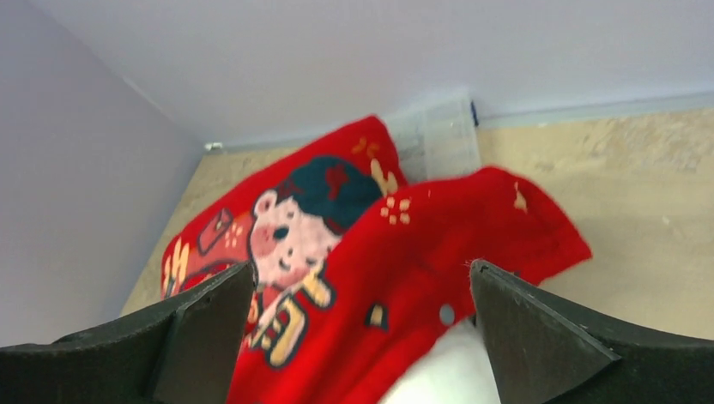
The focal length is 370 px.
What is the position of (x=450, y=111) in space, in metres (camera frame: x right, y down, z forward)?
(0.131, -0.128, 0.523)

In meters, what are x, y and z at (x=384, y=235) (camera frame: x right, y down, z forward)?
(0.020, 0.024, 0.270)

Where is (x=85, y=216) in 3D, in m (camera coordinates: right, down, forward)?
(-0.482, 0.026, 0.667)

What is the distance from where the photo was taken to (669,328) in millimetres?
322

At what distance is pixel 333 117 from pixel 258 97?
5.37 inches

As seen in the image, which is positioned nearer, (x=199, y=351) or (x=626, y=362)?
(x=626, y=362)

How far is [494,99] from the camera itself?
1.704 feet

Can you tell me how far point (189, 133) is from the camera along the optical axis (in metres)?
0.83

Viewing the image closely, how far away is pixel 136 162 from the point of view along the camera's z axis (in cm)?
74.5

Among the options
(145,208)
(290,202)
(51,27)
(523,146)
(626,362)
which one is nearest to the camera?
(626,362)

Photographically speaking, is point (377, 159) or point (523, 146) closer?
point (377, 159)

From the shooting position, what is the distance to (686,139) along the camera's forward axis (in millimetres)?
397

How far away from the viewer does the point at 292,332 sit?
25.1 centimetres

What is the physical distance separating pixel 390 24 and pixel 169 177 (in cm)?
58.2

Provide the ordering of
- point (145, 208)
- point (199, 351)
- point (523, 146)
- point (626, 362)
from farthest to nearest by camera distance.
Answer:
1. point (145, 208)
2. point (523, 146)
3. point (199, 351)
4. point (626, 362)

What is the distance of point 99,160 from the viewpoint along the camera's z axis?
689 mm

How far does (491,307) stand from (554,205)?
21.7 cm

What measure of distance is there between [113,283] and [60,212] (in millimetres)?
158

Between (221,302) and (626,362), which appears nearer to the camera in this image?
(626,362)

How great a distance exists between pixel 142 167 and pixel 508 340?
80.8 centimetres

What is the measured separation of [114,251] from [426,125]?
615 mm

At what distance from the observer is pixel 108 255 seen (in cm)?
69.7

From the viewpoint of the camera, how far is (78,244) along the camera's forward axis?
0.66m
